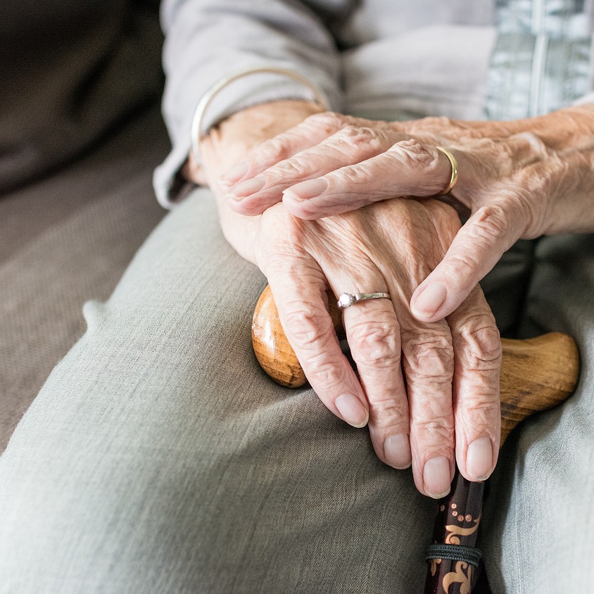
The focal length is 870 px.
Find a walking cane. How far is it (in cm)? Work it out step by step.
Pixel: (520, 399)
Edge pixels: (255, 315), (501, 445)
Size in pixels = √((501 − 255)² + (445 − 315)²) = 278 px
Real size ≈ 10.4 cm
Depth = focal length × real size / size in pixels = 870 × 10.4 / 278 = 32.5 cm
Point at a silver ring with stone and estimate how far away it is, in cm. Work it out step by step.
Pixel: (359, 298)
Edge pixels: (338, 301), (389, 294)
Size in pixels = √((389 − 338)² + (301 − 294)²) = 51 px
Real size ≈ 1.8 cm
Depth = focal length × real size / size in pixels = 870 × 1.8 / 51 = 30.7 cm
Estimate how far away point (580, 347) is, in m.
0.357
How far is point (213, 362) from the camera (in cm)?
31.5
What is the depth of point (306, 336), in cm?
30.3
